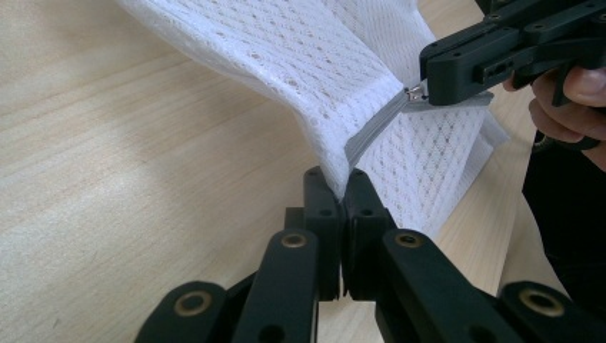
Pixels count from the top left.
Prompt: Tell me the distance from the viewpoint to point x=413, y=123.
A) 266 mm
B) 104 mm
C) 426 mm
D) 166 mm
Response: D

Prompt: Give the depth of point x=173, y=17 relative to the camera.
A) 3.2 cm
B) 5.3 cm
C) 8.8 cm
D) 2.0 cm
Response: C

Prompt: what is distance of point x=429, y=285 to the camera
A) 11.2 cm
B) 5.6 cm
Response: B

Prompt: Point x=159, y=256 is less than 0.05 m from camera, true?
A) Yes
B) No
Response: B

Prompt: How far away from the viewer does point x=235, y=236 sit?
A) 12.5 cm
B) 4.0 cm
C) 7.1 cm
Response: A

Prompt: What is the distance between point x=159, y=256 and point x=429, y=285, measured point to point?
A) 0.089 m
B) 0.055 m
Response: A

